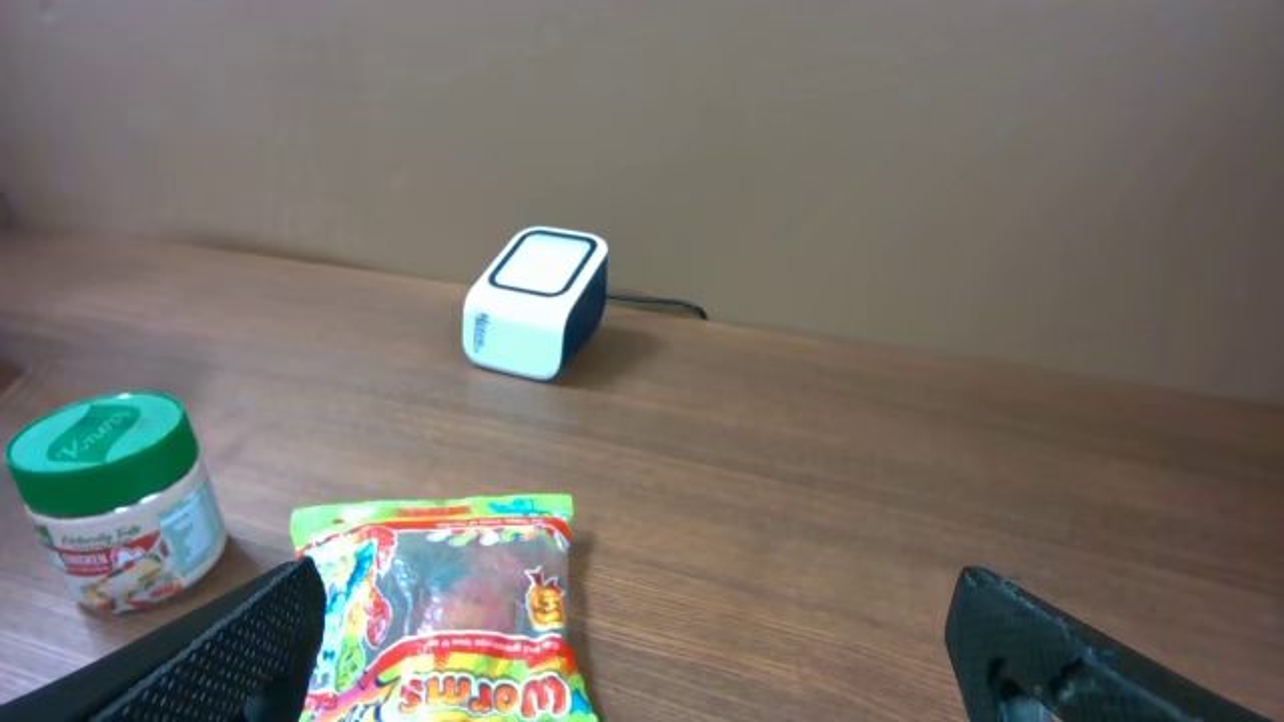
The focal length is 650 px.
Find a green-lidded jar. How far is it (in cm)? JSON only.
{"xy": [105, 460], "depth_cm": 27.0}
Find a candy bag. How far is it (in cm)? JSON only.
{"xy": [444, 570], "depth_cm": 28.7}
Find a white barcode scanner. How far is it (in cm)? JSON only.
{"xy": [536, 297], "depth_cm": 50.3}
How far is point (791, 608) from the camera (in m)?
0.321
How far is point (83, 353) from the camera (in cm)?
52.2
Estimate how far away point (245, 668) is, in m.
0.077
